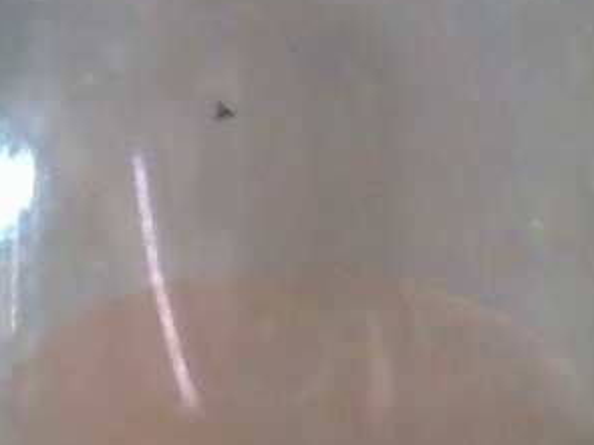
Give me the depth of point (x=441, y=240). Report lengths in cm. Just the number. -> 18.4
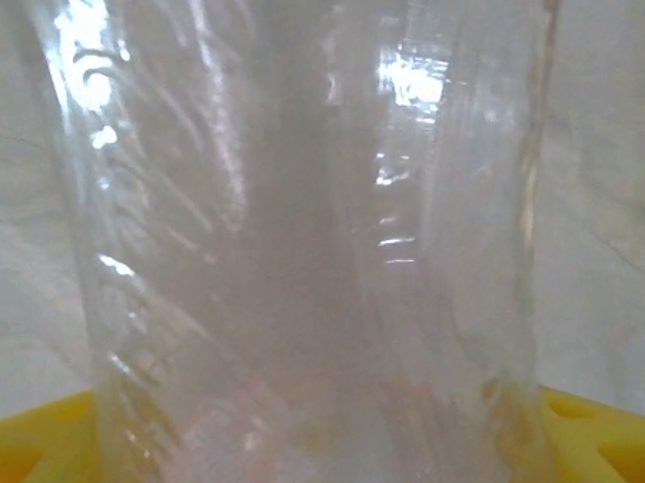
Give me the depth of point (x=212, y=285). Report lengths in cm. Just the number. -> 14.3
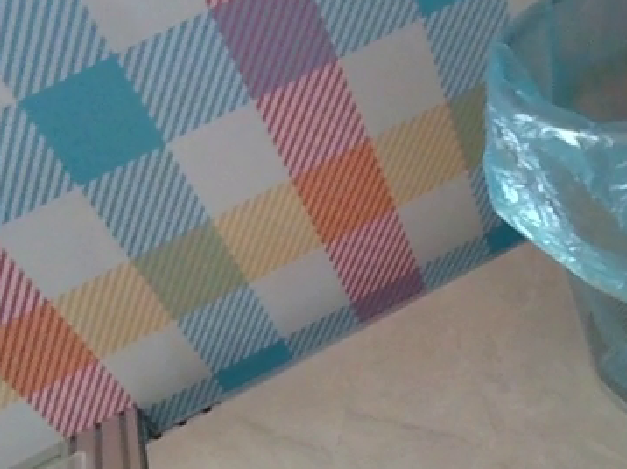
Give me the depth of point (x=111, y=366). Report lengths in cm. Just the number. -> 73.2
